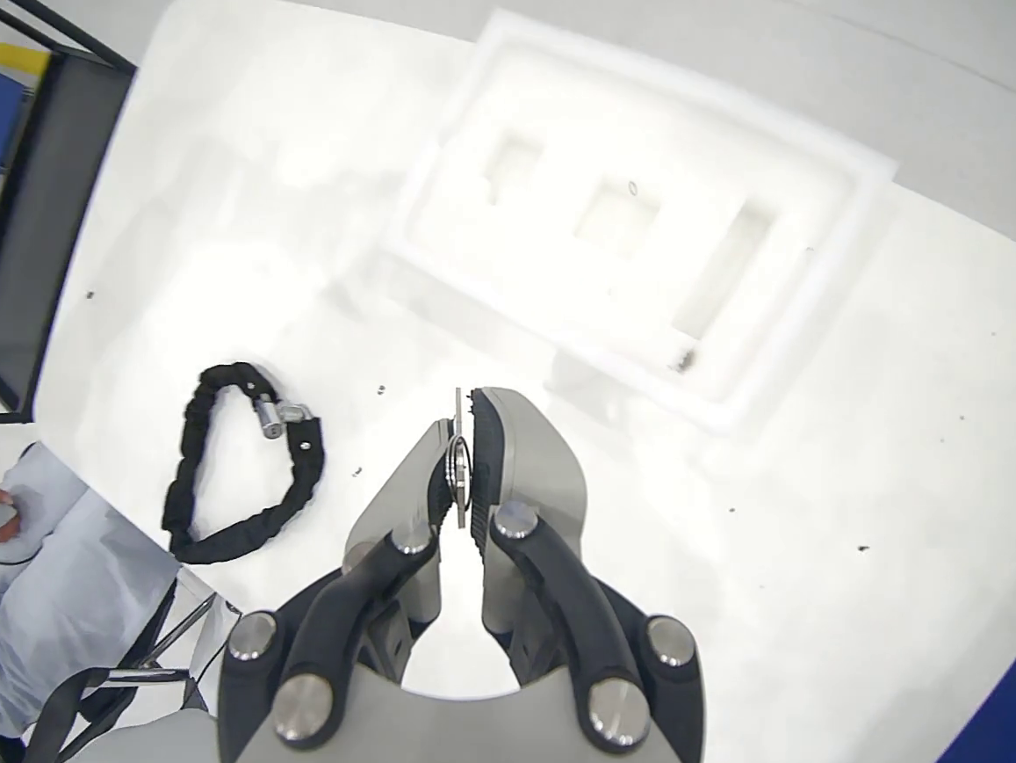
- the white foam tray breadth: 7.8 inches
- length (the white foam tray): 11.8 inches
